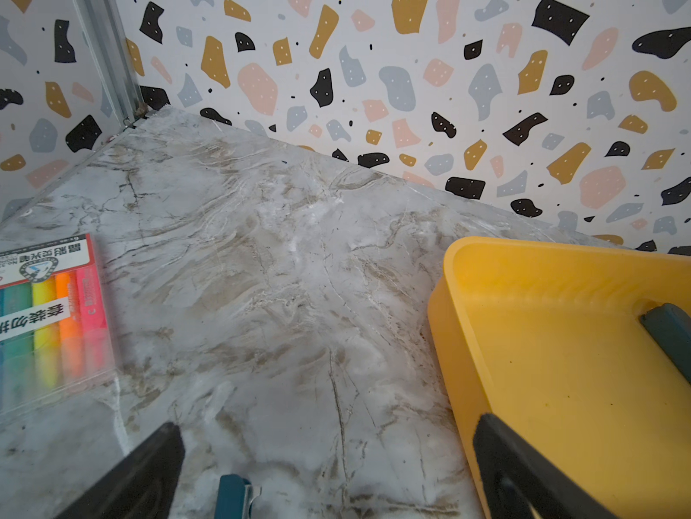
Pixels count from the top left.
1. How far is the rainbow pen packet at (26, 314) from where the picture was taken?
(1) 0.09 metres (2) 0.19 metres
(2)
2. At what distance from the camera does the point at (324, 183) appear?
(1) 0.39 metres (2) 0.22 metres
(1)
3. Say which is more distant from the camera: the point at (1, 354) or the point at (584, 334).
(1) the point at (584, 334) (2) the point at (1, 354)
(1)
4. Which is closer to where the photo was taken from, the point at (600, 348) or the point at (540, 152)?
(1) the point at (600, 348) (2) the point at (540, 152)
(1)
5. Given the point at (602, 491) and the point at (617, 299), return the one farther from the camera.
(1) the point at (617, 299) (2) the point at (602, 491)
(1)
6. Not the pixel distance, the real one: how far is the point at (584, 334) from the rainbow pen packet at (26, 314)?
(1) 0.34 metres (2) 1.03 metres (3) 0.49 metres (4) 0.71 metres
(3)
